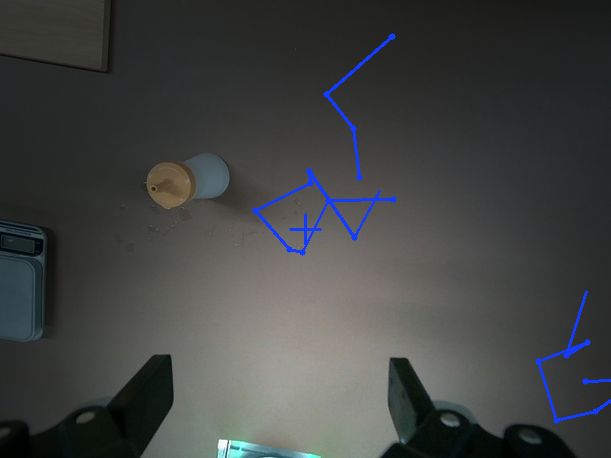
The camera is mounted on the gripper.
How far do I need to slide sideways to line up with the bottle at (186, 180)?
12.7 cm left
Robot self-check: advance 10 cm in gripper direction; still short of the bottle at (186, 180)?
Yes
